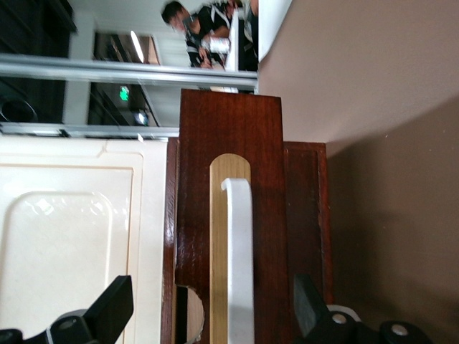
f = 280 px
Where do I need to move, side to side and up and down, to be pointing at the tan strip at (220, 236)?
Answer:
Right: 0.005 m, up: 0.008 m.
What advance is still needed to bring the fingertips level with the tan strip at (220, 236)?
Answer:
0.024 m.
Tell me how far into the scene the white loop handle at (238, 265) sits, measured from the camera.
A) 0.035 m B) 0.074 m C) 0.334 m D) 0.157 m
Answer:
D
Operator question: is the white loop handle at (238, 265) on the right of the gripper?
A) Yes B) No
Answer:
A
